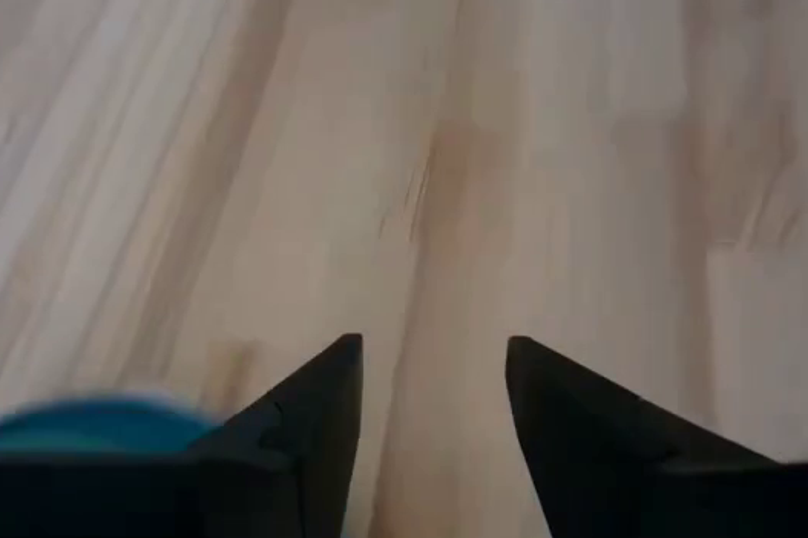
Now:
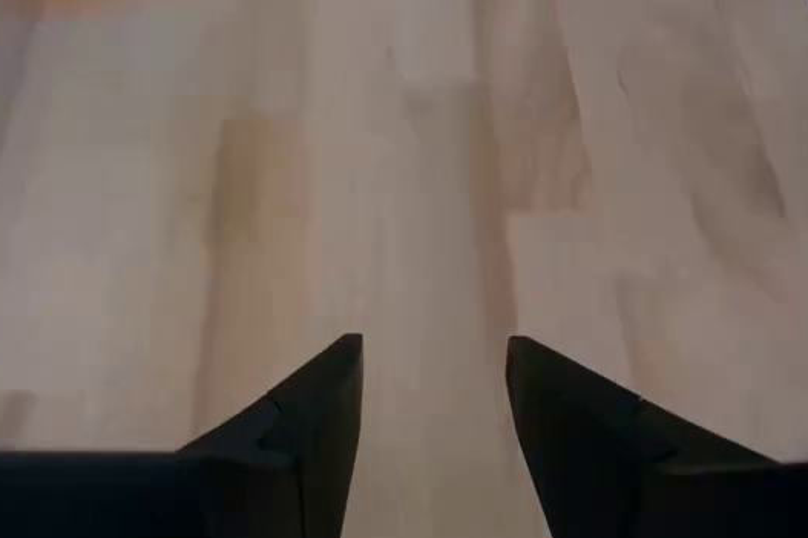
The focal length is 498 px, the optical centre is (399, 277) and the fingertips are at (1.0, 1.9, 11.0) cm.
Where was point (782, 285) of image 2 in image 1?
out of view
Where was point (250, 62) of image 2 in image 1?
[463, 71]
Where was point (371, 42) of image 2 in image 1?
[582, 65]
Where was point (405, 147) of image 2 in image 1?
[608, 172]
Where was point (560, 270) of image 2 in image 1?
[764, 311]
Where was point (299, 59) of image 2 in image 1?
[510, 73]
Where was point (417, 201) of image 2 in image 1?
[616, 225]
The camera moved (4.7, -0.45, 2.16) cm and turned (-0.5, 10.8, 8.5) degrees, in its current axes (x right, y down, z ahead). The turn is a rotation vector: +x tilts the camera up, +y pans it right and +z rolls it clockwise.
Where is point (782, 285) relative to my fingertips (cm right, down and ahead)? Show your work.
Same point in image 1: out of view, so can't triangulate
Depth by eye: about 23.0 cm
Right of the camera: about 17.9 cm
Down from the camera: about 0.4 cm
From the fingertips = (right, down, depth) - fingertips = (17.9, 0.4, 23.0) - (1.0, 1.9, 11.0) = (16.9, -1.5, 12.0) cm
Between the fingers? no
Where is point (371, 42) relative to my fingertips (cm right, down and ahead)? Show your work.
Same point in image 1: (582, 65)
Lens distortion: small
Corrected for the turn = (582, 65) rotated by (0.5, -10.8, -8.5) degrees = (450, 52)
Parallax in x = 450 - 371 = 79 px
Pixels from centre = 450 - 399 = 51 px
Depth = (focal length * move right - pixels from centre * move ahead) / parallax = (498 * 4.7 - 51 * 2.16) / 79 = (2340.6 - 110.16) / 79 = 2230.44 / 79 = 28.2 cm
Right of the camera = (x - centre x) * depth / focal length = (371 - 399) * 28.2 / 498 = -1.6 cm
Down from the camera = (y - centre y) * depth / focal length = (42 - 277) * 28.2 / 498 = -13.3 cm
From the fingertips = (right, down, depth) - fingertips = (-1.6, -13.3, 28.2) - (1.0, 1.9, 11.0) = (-2.6, -15.2, 17.2) cm
Between the fingers? no
